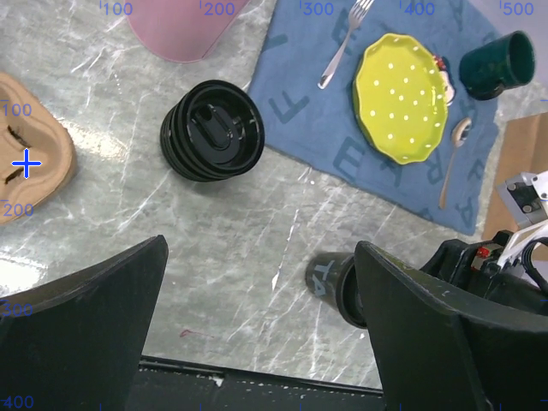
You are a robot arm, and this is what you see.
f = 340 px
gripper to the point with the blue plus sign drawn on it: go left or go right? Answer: Left.
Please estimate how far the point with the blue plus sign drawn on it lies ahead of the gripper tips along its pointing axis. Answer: ~12.7 centimetres.
